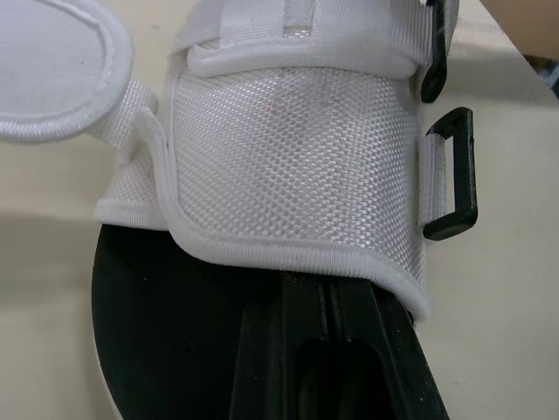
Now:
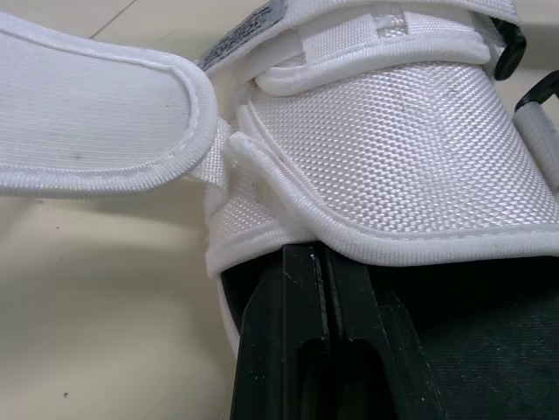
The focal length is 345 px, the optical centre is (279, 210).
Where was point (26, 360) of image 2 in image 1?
out of view
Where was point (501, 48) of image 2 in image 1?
moved
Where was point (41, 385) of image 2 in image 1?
out of view
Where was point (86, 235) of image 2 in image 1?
out of view
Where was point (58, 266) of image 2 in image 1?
out of view
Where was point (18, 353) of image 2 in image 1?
out of view
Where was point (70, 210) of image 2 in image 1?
out of view
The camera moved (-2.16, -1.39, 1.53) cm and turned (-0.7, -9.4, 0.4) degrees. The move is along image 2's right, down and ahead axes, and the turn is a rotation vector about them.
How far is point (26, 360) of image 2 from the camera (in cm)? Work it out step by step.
In image 1: out of view, so can't triangulate
Depth by eye: about 10.0 cm
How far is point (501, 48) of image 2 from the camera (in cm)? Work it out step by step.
In image 1: it moved, so can't triangulate
Depth by eye: about 9.1 cm
